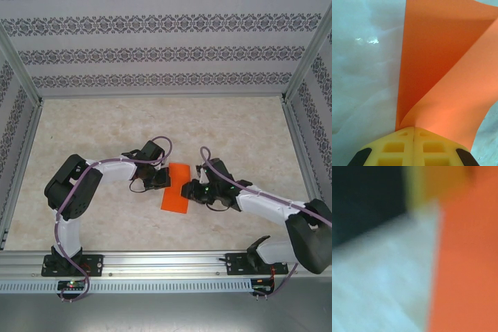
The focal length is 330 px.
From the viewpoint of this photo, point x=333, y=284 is 26.7 cm away.
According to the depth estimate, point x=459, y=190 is 15.6 cm from the camera.
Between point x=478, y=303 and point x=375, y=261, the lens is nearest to point x=478, y=303.
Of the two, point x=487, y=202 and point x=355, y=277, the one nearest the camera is point x=487, y=202.
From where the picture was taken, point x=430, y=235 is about 17.5 cm away.
